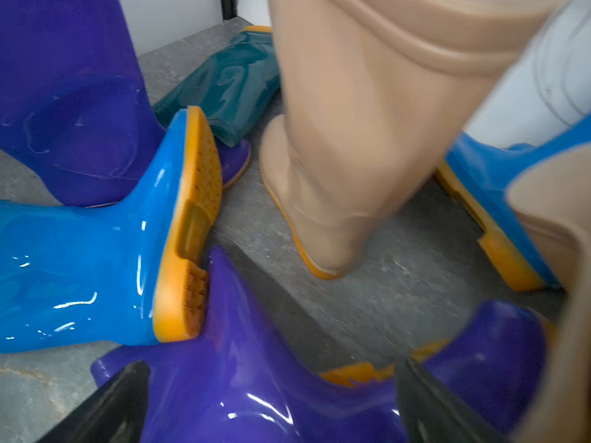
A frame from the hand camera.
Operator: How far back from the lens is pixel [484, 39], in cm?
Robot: 8.7 centimetres
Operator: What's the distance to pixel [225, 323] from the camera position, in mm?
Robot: 218 millimetres
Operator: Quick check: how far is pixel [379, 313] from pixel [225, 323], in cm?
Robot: 17.7 centimetres
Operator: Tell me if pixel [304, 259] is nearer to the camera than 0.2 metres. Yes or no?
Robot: no
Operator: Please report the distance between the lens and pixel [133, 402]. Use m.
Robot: 0.079 metres
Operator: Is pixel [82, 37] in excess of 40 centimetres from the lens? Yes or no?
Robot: no
